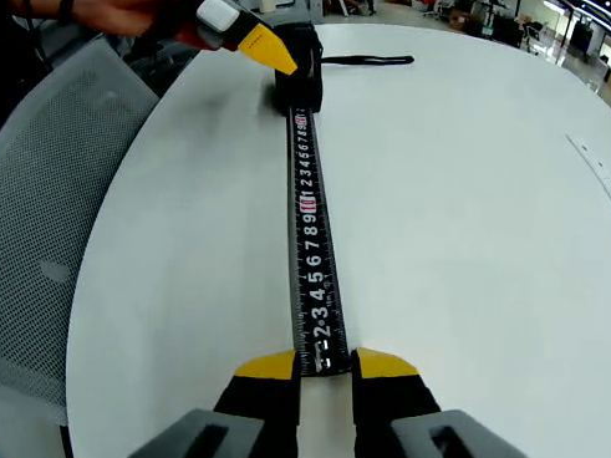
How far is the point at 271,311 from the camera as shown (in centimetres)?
14.6

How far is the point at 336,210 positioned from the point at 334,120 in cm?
11.1

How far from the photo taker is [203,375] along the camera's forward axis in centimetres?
12.8

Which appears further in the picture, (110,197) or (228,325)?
(110,197)

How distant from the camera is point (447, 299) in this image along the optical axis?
0.137 metres

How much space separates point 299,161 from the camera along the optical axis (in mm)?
191

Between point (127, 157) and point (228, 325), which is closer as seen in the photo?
point (228, 325)

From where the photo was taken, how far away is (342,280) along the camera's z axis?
0.500ft

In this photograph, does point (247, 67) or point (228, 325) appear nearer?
point (228, 325)

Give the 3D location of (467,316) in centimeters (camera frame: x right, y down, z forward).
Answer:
(9.5, 5.3, 12.9)

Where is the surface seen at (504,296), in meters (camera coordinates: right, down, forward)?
(0.128, 0.045, 0.131)

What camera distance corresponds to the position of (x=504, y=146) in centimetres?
20.6

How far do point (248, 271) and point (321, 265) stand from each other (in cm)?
5.1

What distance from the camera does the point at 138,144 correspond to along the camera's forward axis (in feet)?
0.864

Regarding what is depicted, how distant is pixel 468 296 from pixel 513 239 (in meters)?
0.066

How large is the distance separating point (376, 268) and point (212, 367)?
0.115 meters

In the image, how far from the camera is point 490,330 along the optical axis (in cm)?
12.1
